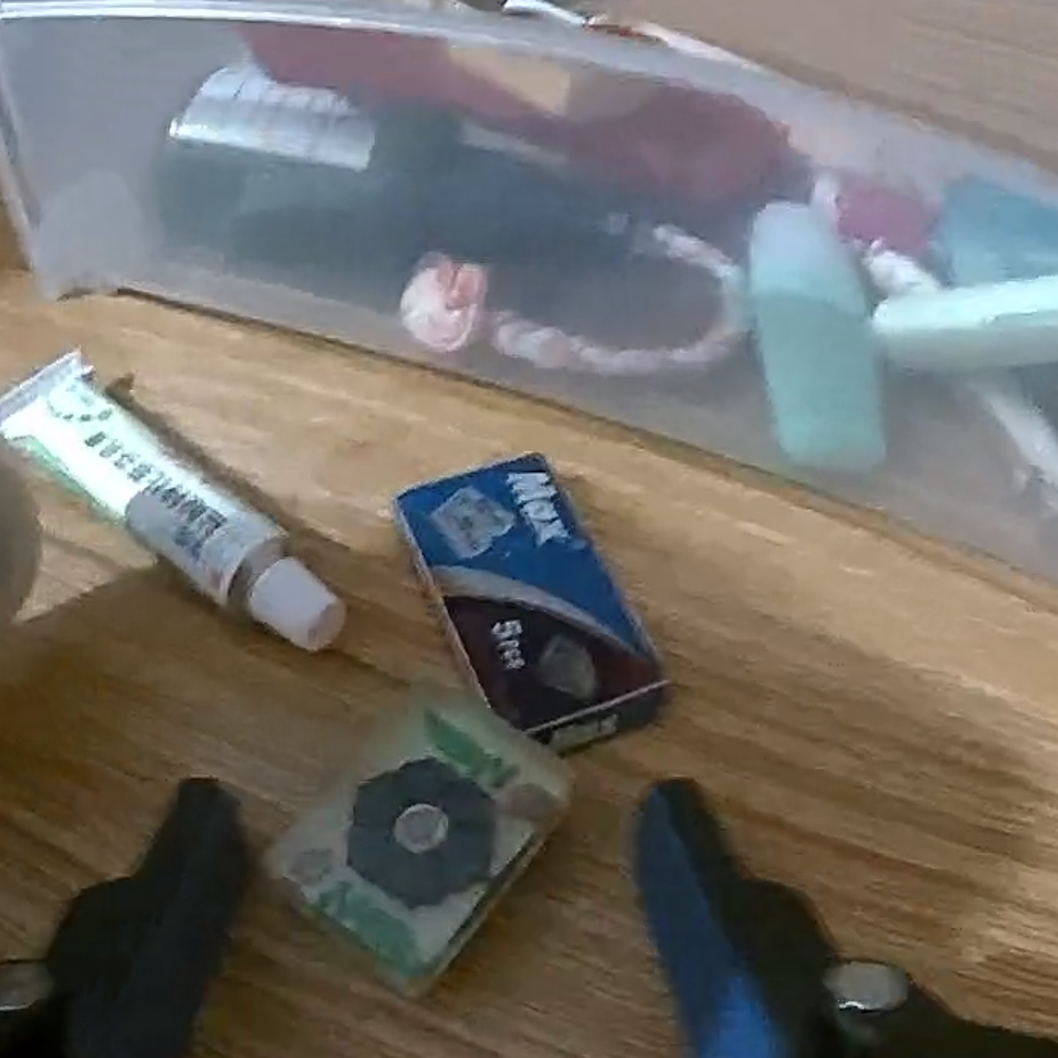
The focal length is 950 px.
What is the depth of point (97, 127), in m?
0.158
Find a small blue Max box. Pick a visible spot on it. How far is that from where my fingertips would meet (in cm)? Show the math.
Where the fingertips would meet: at (438, 831), depth ≈ 12.9 cm
Small blue Max box: at (545, 630), depth ≈ 13.8 cm
Ahead = object depth - fingertip depth = 13.8 - 12.9 = 0.9 cm
Right of the fingertips ≈ 1.6 cm
Down from the fingertips ≈ -2.8 cm
Total distance = sqrt(ahead^2 + right^2 + down^2) = sqrt(0.9^2 + 1.6^2 + (-2.8)^2) = 3.3 cm
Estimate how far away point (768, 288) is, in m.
0.133
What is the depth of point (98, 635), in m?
0.148
